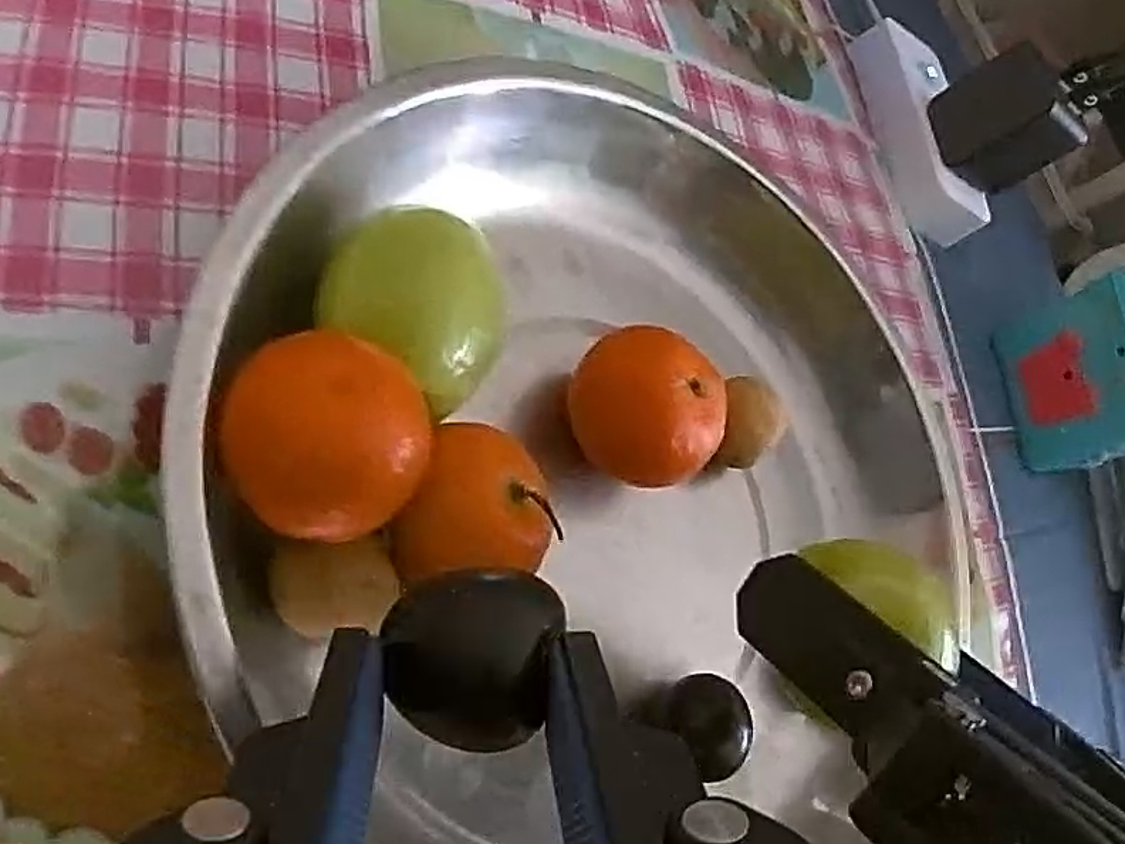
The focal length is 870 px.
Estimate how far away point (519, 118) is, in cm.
21.2
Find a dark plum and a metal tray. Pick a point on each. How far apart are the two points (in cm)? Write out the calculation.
Dark plum: pixel (475, 658), depth ~ 11.4 cm
Metal tray: pixel (553, 137), depth ~ 22.2 cm
Offset across the image ~ 11.0 cm
Depth offset = 22.2 - 11.4 = 10.8 cm
Straight-line distance = sqrt(offset across the image**2 + depth offset**2) = sqrt(11.0**2 + 10.8**2) = 15.4 cm
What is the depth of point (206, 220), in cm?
18.9
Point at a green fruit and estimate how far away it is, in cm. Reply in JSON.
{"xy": [879, 584], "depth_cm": 15.3}
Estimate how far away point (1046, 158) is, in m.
0.310
